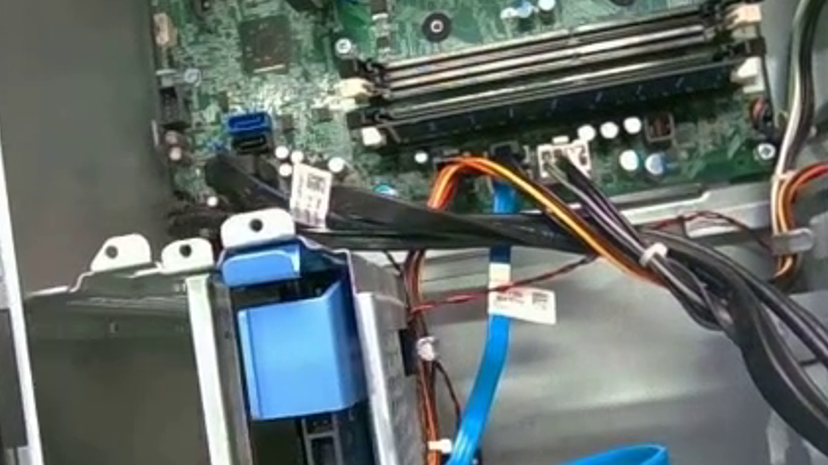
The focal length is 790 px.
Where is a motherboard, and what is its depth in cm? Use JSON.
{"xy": [381, 6], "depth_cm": 32.1}
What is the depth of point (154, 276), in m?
0.19
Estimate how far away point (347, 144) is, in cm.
32.4
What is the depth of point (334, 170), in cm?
31.5
